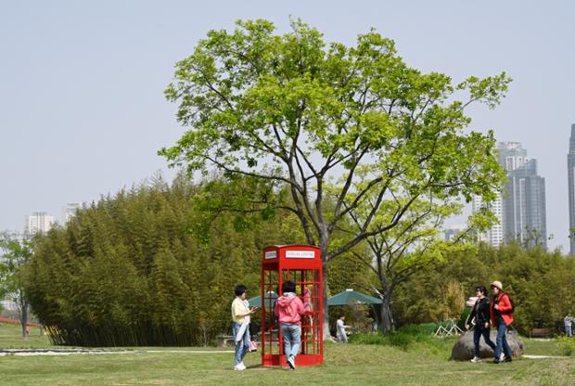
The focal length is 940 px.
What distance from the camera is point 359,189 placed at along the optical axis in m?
37.5

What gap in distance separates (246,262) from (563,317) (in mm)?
15650

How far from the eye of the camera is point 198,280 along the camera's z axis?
36281 mm

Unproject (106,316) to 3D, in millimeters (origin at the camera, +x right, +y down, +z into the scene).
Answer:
(-7202, 4918, 37500)

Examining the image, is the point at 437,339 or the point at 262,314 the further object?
the point at 437,339

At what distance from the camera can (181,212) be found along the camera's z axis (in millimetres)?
40000

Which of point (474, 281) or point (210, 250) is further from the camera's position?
point (474, 281)

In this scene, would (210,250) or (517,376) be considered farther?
(210,250)

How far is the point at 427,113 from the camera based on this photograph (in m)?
26.4

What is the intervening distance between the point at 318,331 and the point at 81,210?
28716 mm

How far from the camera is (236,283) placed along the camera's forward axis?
37.1 m

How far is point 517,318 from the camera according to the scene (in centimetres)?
4509

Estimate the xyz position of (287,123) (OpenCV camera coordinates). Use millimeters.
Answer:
(-12, -1831, 25016)

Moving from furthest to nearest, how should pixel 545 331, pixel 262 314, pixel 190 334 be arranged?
pixel 545 331 > pixel 190 334 > pixel 262 314

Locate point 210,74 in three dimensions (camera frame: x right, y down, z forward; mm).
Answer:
(-2186, -3378, 26969)

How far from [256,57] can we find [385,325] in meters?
15.0

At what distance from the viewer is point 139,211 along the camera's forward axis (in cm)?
4116

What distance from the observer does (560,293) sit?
44312 mm

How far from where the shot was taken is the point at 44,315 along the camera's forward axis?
4169cm

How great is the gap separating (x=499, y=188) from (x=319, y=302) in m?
11.0

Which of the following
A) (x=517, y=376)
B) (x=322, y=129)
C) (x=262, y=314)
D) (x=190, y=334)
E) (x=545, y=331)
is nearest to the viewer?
(x=517, y=376)

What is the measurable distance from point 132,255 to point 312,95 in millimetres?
17661

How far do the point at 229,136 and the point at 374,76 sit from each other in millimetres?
4427
